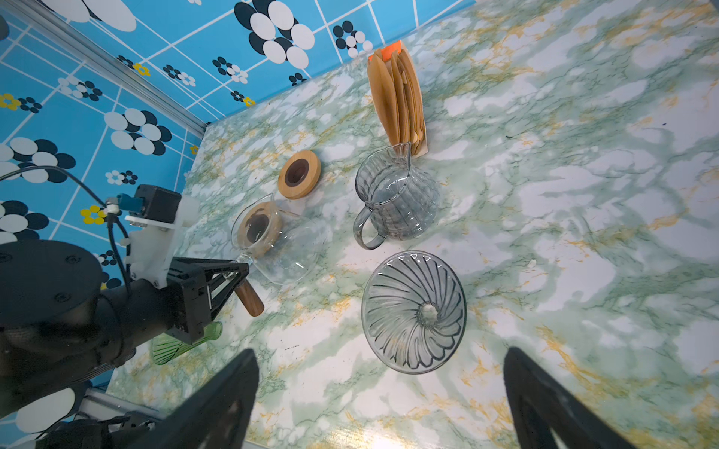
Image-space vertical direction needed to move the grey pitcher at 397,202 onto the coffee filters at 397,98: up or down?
up
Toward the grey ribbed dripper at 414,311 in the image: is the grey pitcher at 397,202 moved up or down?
down
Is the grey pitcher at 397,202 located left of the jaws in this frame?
No.
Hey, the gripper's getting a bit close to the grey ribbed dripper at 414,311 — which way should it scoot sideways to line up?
right
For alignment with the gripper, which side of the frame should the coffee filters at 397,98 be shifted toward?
left
